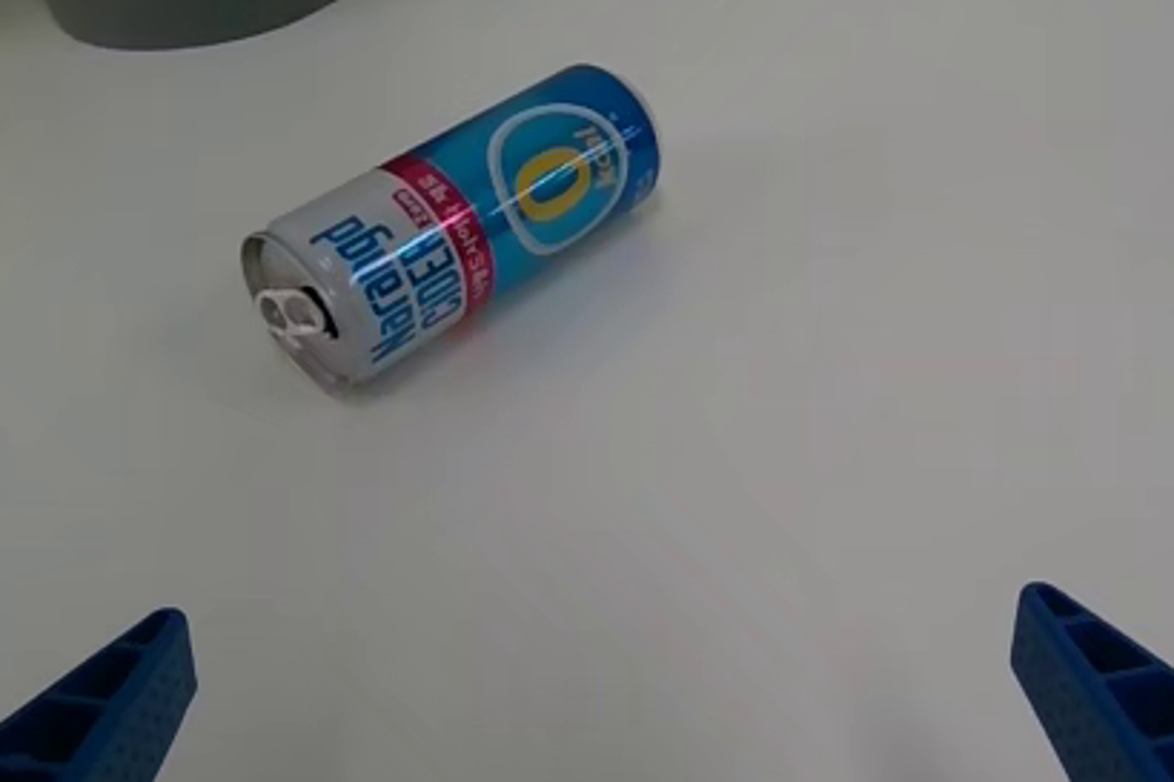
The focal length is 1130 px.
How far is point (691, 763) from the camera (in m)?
0.237
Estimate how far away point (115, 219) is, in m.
0.411
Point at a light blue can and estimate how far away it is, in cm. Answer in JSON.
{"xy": [456, 221], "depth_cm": 32.5}
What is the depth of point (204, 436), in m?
0.321
